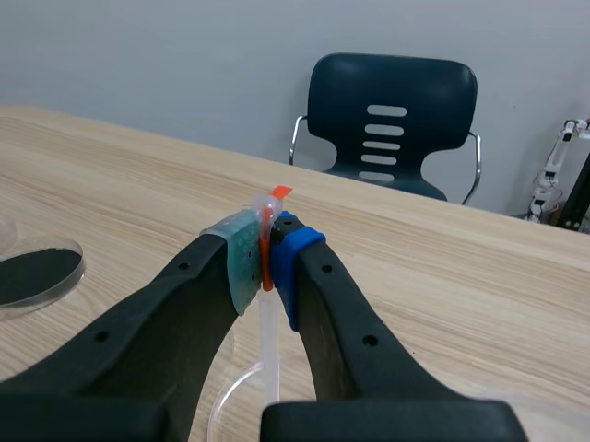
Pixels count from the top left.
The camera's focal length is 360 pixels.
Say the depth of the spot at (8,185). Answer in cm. 42.6 cm, roughly.
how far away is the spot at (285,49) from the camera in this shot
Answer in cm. Looks like 96.9 cm.
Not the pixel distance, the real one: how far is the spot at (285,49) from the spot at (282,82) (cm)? Close to 8.7 cm.
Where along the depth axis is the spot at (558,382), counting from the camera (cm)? 23.3 cm, roughly.
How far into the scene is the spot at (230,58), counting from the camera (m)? Depth: 0.969 m.
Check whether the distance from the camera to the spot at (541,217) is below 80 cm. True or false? false
